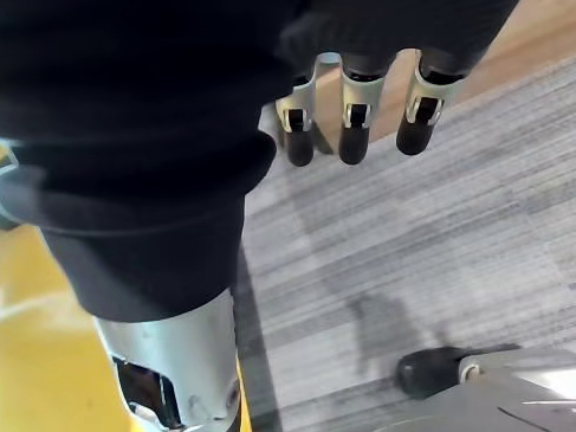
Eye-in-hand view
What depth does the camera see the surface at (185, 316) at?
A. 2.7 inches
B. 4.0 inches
B.
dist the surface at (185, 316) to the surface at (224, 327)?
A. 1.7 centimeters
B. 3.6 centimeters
A.
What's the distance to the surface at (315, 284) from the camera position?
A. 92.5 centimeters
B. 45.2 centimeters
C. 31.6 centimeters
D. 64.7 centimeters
D.
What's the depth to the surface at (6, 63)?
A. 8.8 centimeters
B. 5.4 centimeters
B.
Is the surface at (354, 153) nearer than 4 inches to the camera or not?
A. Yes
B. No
B.
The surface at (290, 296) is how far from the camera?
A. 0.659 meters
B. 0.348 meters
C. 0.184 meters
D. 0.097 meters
A.
